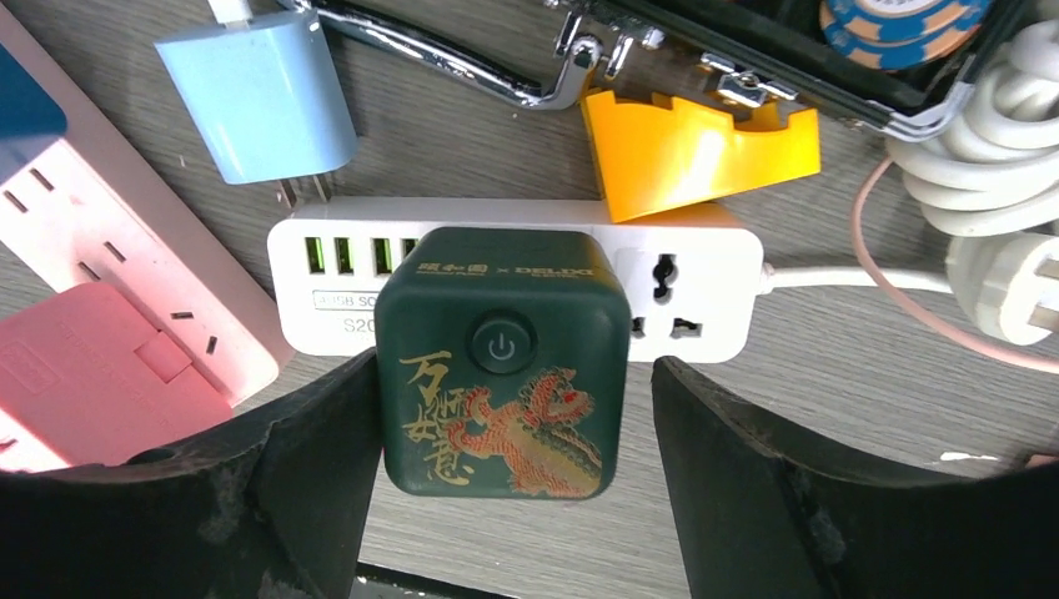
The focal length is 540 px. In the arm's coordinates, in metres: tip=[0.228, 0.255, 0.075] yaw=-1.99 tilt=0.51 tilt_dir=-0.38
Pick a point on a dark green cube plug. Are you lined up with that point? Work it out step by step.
Dark green cube plug: pixel (501, 306)
Where the gripper would land: (521, 361)
Offset right in the picture: about -0.003 m
Offset up in the picture: about 0.028 m
Picture right, in the arm's axes = (cos(yaw), sin(yaw)) = (cos(-1.99), sin(-1.99)) = (-0.407, -0.913)
Picture up, in the arm's axes = (-sin(yaw), cos(yaw)) = (0.913, -0.407)
Move = offset right * picture right + offset up * picture up = -0.003 * (-0.407, -0.913) + 0.028 * (0.913, -0.407) = (0.027, -0.009) m
New position = tip + move = (0.228, 0.255) + (0.027, -0.009) = (0.255, 0.246) m
Length of the move = sqrt(0.027^2 + (-0.009)^2) = 0.028 m
Lined up (within 0.02 m)? 0.028 >= 0.02, so no
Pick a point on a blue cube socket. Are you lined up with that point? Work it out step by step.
Blue cube socket: pixel (255, 77)
Where the gripper would land: (521, 361)
Offset right in the picture: about -0.074 m
Offset up in the picture: about 0.073 m
Picture right, in the arm's axes = (cos(yaw), sin(yaw)) = (cos(-1.99), sin(-1.99)) = (-0.407, -0.913)
Picture up, in the arm's axes = (-sin(yaw), cos(yaw)) = (0.913, -0.407)
Move = offset right * picture right + offset up * picture up = -0.074 * (-0.407, -0.913) + 0.073 * (0.913, -0.407) = (0.097, 0.038) m
New position = tip + move = (0.228, 0.255) + (0.097, 0.038) = (0.325, 0.293) m
Length of the move = sqrt(0.097^2 + 0.038^2) = 0.104 m
Lined up (within 0.02 m)? 0.104 >= 0.02, so no
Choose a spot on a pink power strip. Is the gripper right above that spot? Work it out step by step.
Pink power strip: pixel (98, 225)
Where the gripper would land: (521, 361)
Offset right in the picture: about -0.136 m
Offset up in the picture: about 0.029 m
Picture right, in the arm's axes = (cos(yaw), sin(yaw)) = (cos(-1.99), sin(-1.99)) = (-0.407, -0.913)
Picture up, in the arm's axes = (-sin(yaw), cos(yaw)) = (0.913, -0.407)
Move = offset right * picture right + offset up * picture up = -0.136 * (-0.407, -0.913) + 0.029 * (0.913, -0.407) = (0.082, 0.112) m
New position = tip + move = (0.228, 0.255) + (0.082, 0.112) = (0.310, 0.367) m
Length of the move = sqrt(0.082^2 + 0.112^2) = 0.139 m
Lined up (within 0.02 m)? 0.139 >= 0.02, so no
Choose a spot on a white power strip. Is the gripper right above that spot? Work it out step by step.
White power strip: pixel (344, 242)
Where the gripper would land: (521, 361)
Offset right in the picture: about -0.058 m
Offset up in the picture: about 0.025 m
Picture right, in the arm's axes = (cos(yaw), sin(yaw)) = (cos(-1.99), sin(-1.99)) = (-0.407, -0.913)
Picture up, in the arm's axes = (-sin(yaw), cos(yaw)) = (0.913, -0.407)
Move = offset right * picture right + offset up * picture up = -0.058 * (-0.407, -0.913) + 0.025 * (0.913, -0.407) = (0.046, 0.043) m
New position = tip + move = (0.228, 0.255) + (0.046, 0.043) = (0.274, 0.298) m
Length of the move = sqrt(0.046^2 + 0.043^2) = 0.063 m
Lined up (within 0.02 m)? 0.063 >= 0.02, so no
